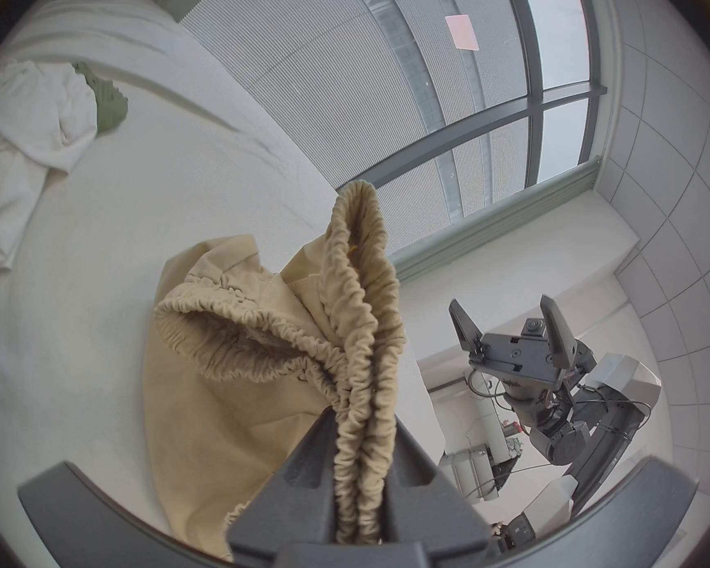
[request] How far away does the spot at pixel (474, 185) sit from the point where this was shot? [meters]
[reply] roughly 1.471 meters
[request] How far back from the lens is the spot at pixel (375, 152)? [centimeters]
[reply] roughly 124.5 centimeters
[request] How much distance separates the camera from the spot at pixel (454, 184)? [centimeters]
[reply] roughly 142.7 centimeters
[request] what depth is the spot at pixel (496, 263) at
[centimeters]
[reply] roughly 178.9 centimeters
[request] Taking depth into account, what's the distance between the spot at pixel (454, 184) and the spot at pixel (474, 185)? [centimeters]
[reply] roughly 20.9 centimeters
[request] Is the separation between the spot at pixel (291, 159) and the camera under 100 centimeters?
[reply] yes
